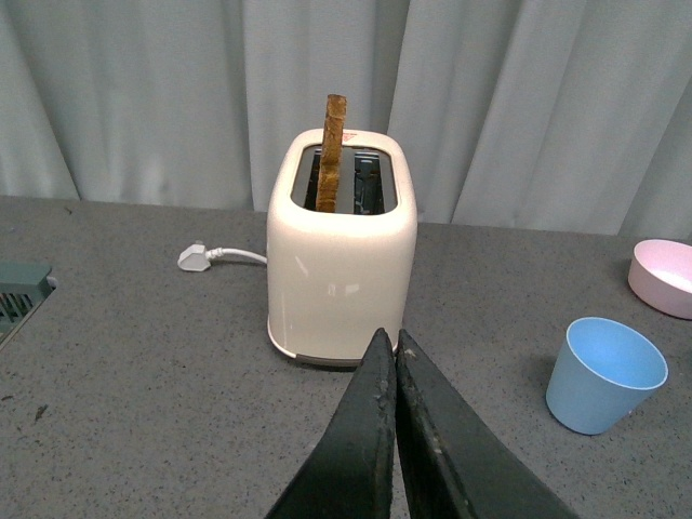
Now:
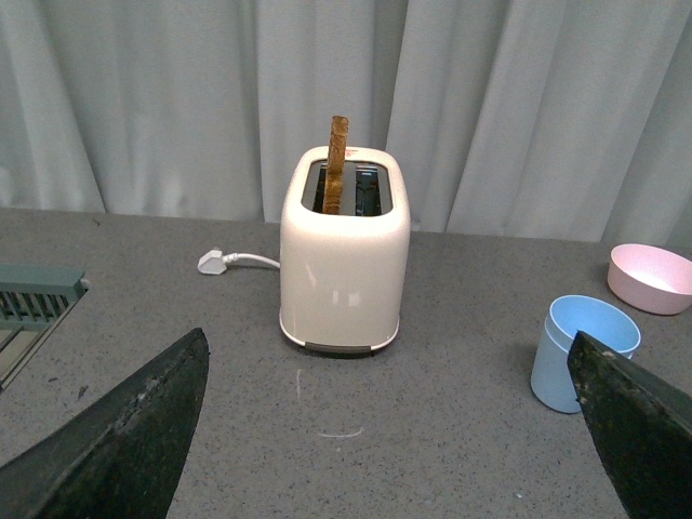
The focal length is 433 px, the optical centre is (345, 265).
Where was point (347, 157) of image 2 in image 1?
[345, 142]
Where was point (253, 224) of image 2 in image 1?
[241, 213]
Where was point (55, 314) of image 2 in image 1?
[20, 314]
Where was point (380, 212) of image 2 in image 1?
[382, 207]
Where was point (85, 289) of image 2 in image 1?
[53, 287]
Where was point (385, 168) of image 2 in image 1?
[388, 154]
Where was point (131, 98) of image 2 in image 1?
[102, 72]
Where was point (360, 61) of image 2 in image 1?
[360, 31]
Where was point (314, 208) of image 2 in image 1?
[306, 202]
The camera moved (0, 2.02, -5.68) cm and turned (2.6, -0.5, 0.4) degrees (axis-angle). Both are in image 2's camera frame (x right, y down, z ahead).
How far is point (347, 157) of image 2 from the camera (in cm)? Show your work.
In image 1: (345, 142)
Lens distortion: small
With the camera's turn undone = (345, 142) rotated by (-2.6, 0.5, -0.4) degrees = (348, 163)
Parallax in y = 163 - 157 = 6 px, too small to triangulate
Estimated depth ≈ 52.0 cm
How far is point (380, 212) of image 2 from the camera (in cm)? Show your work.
In image 1: (382, 207)
Lens distortion: small
With the camera's turn undone = (382, 207) rotated by (-2.6, 0.5, -0.4) degrees = (385, 227)
Parallax in y = 227 - 212 = 15 px
Pixels from centre = 227 - 265 = -38 px
Depth = (focal length × move down - pixels from centre × move ahead) / parallax = (433 × 2.02 - (-38) × (-5.68)) / 15 = (874.66 - 215.84) / 15 = 658.82 / 15 = 43.9 cm
